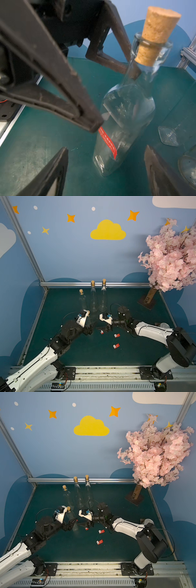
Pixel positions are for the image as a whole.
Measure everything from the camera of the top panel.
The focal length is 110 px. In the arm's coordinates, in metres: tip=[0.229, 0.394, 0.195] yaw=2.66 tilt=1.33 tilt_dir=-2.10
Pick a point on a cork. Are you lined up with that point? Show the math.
Cork: pixel (157, 25)
Going straight down, the gripper lands at: (88, 195)
Error right in the image ≈ 0.025 m
Error up in the image ≈ 0.052 m
Image right, in the arm's axes = (cos(yaw), sin(yaw)) = (cos(2.66), sin(2.66)) = (-0.886, 0.463)
Image up, in the arm's axes = (-sin(yaw), cos(yaw)) = (-0.463, -0.886)
Move = error right × image right + error up × image up = 0.025 × (-0.886, 0.463) + 0.052 × (-0.463, -0.886) = (-0.046, -0.034) m
Target = tip + move = (0.229, 0.394) + (-0.046, -0.034) = (0.183, 0.360) m
Length of the move = √((-0.046)² + (-0.034)²) = 0.057 m
Lined up (within 0.02 m)? 0.057 ≥ 0.02, so no
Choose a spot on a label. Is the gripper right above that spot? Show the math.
Label: pixel (107, 141)
Going straight down, the gripper lands at: (88, 195)
Error right in the image ≈ 0.013 m
Error up in the image ≈ 0.036 m
Image right, in the arm's axes = (cos(yaw), sin(yaw)) = (cos(2.66), sin(2.66)) = (-0.886, 0.463)
Image up, in the arm's axes = (-sin(yaw), cos(yaw)) = (-0.463, -0.886)
Move = error right × image right + error up × image up = 0.013 × (-0.886, 0.463) + 0.036 × (-0.463, -0.886) = (-0.028, -0.026) m
Target = tip + move = (0.229, 0.394) + (-0.028, -0.026) = (0.201, 0.368) m
Length of the move = √((-0.028)² + (-0.026)²) = 0.038 m
Lined up (within 0.02 m)? 0.038 ≥ 0.02, so no
